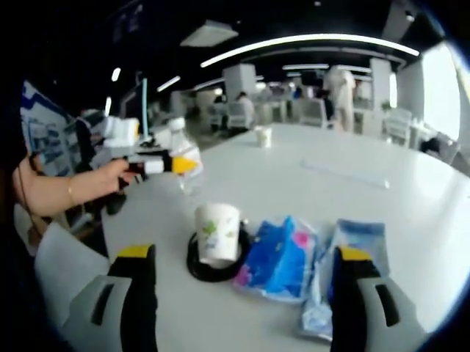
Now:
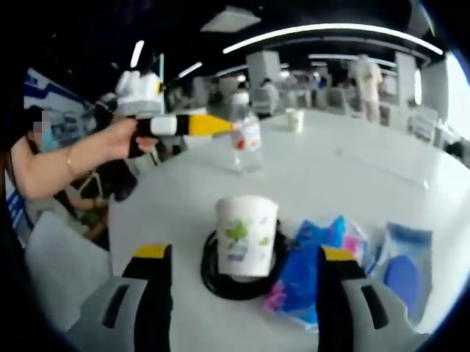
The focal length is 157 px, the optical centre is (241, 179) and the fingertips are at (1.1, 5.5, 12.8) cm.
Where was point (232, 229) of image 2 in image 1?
[206, 227]
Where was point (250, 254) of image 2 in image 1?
[220, 243]
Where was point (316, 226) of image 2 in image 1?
[272, 224]
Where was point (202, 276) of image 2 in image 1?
[188, 266]
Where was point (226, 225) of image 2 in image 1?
[202, 224]
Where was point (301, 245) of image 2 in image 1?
[261, 239]
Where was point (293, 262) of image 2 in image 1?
[255, 251]
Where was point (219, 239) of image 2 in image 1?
[198, 235]
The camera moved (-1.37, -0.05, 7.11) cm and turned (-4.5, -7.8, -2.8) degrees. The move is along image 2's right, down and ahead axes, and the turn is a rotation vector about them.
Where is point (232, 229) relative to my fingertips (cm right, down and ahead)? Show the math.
Same point in image 1: (206, 227)
Lens distortion: small
With the camera's turn undone = (206, 227) rotated by (4.5, 7.8, 2.8) degrees = (226, 212)
Disparity in y = 212 - 229 = -17 px
Pixels from centre = 212 - 179 = 33 px
Depth = (focal length · move down - pixels from centre · move ahead) / disparity = (157 · (-0.05) - 33 · 7.11) / (-17) = (-7.85 - 234.63) / (-17) = -242.48 / (-17) = 14.3 cm
Right of the camera ≈ -0.9 cm
Down from the camera ≈ 4.8 cm
From the fingertips = (right, down, depth) - fingertips = (-0.9, 4.8, 14.3) - (1.1, 5.5, 12.8) = (-2.0, -0.7, 1.5) cm
If I closed now, would that point be between the fingertips? no
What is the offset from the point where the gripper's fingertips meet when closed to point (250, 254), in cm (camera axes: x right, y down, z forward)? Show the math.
Same point in image 1: (220, 243)
Lens distortion: small
With the camera's turn undone = (220, 243) rotated by (4.5, 7.8, 2.8) degrees = (239, 228)
Disparity in y = 228 - 254 = -26 px
Pixels from centre = 228 - 179 = 49 px
Depth = (focal length · move down - pixels from centre · move ahead) / disparity = (157 · (-0.05) - 49 · 7.11) / (-26) = (-7.85 - 348.39) / (-26) = -356.24 / (-26) = 13.7 cm
Right of the camera ≈ 0.8 cm
Down from the camera ≈ 7.2 cm
From the fingertips = (right, down, depth) - fingertips = (0.8, 7.2, 13.7) - (1.1, 5.5, 12.8) = (-0.3, 1.7, 0.9) cm
If I closed now, would that point be between the fingertips? maybe
